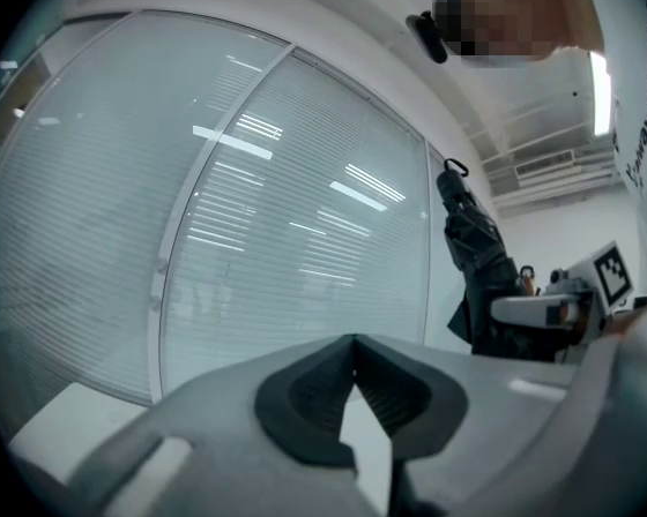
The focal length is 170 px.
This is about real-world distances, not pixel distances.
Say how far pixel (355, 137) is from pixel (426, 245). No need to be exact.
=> about 90 cm
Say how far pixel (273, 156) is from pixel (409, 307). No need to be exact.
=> about 114 cm
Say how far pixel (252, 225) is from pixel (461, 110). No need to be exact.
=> about 347 cm
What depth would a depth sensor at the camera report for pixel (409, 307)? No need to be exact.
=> about 101 cm
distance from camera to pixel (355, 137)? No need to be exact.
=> about 93 cm
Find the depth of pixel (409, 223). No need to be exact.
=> about 108 cm
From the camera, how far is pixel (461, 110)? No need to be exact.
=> about 172 cm
